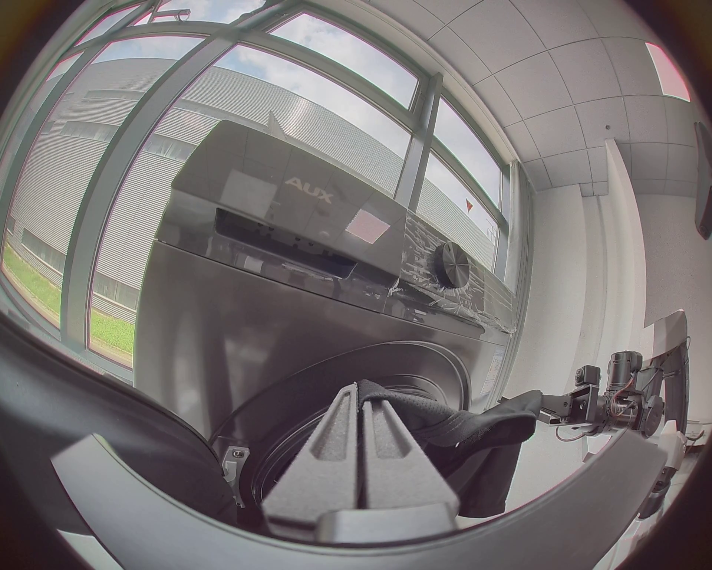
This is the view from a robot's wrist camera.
(1) Which has the lower depth value, pixel (277, 401) or pixel (474, 174)? Format: JSON
Solution: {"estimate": "pixel (277, 401)"}
(2) how far pixel (515, 279) from pixel (474, 174)
[centimeters] Roughly is fine. Format: JSON
Solution: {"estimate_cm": 111}
(3) Looking at this photo, what's the depth of pixel (482, 301)? [centimeters] Roughly is fine. Format: JSON
Solution: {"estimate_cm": 27}
